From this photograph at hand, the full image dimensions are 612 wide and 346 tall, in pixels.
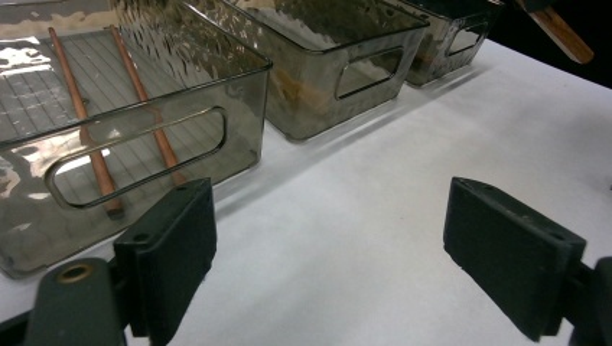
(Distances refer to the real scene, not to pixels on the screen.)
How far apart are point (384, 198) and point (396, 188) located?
0.016 meters

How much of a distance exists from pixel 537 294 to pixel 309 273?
0.122 metres

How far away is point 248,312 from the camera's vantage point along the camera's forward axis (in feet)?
0.506

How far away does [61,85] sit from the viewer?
0.254 m

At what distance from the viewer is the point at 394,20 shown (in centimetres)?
29.9

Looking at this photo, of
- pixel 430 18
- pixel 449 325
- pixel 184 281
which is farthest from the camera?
pixel 430 18

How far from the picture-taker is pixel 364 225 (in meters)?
0.204

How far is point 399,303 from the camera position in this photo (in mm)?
170

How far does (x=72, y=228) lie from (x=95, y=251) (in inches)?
0.82

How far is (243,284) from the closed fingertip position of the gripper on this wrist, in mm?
83

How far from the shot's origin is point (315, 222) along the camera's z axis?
0.655 ft

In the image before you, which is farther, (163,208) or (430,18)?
(430,18)

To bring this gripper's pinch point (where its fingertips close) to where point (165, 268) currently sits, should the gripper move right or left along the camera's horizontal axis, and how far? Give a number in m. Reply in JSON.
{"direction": "left", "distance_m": 0.039}

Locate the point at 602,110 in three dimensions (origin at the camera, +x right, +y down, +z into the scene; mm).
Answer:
(375, -80, 393)

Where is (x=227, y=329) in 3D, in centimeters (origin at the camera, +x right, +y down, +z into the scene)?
(-3.7, 7.4, 14.7)

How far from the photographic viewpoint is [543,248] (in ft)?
0.208

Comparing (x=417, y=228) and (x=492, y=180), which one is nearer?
(x=417, y=228)

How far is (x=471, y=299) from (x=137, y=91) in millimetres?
284

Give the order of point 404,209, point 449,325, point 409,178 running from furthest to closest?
1. point 409,178
2. point 404,209
3. point 449,325

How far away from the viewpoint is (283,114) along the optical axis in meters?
0.243

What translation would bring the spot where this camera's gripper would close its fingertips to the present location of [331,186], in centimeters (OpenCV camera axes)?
(0.8, 0.2, 11.0)

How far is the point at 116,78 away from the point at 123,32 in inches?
3.54

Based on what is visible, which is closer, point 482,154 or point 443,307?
point 443,307

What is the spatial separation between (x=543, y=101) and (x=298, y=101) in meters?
0.343

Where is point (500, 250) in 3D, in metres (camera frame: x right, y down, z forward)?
(0.046, 0.018, 0.074)

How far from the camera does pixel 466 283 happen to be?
18.5 cm

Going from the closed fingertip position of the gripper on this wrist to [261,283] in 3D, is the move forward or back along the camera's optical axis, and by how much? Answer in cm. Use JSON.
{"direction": "forward", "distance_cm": 5.2}
